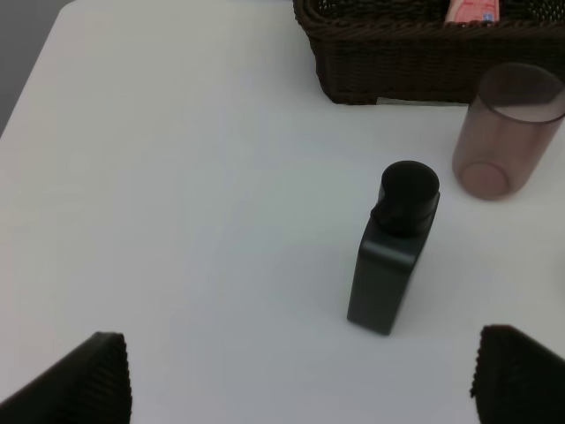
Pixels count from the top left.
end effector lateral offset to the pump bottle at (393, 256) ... right by 60 millimetres
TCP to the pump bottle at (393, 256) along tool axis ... 175 millimetres
